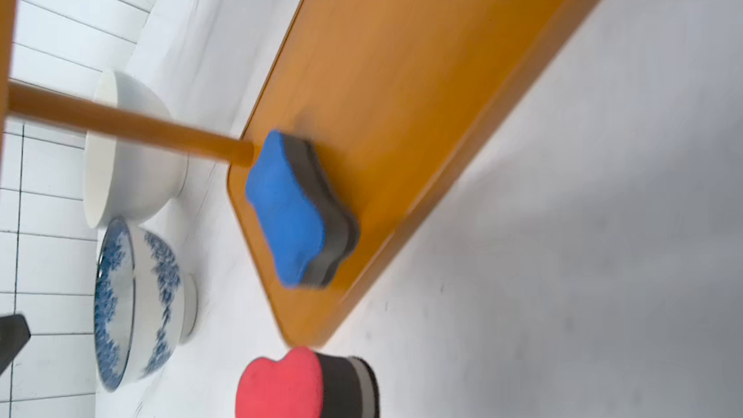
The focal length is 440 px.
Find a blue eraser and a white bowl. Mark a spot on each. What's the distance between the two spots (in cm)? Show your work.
Blue eraser: pixel (306, 222), depth ≈ 18.5 cm
White bowl: pixel (145, 291), depth ≈ 29.1 cm
Gap in the image plane ≈ 11.3 cm
Depth gap = 29.1 - 18.5 = 10.6 cm
Straight-line distance = sqrt(gap in the image plane^2 + depth gap^2) = sqrt(11.3^2 + 10.6^2) = 15.5 cm
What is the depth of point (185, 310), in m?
0.33
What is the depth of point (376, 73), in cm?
18.5
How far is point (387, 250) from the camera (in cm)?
18.0
